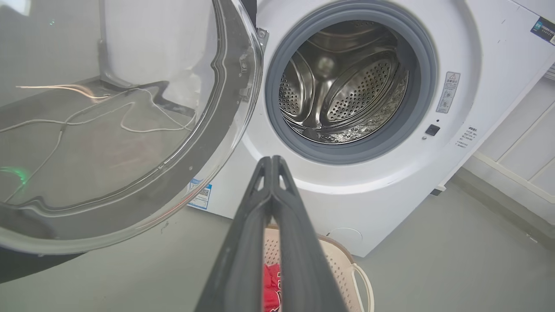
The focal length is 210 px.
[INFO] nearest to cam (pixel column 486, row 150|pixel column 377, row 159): Pixel column 377, row 159.
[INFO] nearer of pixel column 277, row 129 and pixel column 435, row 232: Pixel column 277, row 129.
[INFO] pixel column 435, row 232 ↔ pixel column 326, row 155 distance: 0.84 m.
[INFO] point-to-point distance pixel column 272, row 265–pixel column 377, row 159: 0.38 m.
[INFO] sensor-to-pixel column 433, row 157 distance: 0.47 m.
